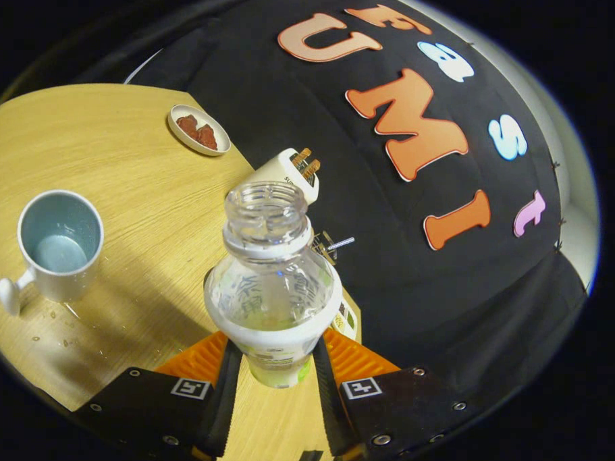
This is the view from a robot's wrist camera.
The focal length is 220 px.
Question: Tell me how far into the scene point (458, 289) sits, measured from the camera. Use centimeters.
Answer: 73.1

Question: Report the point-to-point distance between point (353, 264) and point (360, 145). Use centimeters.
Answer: 45.3

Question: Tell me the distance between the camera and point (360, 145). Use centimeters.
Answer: 59.8

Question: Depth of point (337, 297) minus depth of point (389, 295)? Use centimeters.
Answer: -69.4

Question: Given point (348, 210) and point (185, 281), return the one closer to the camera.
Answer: point (185, 281)

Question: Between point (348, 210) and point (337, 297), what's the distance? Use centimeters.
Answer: 61.4

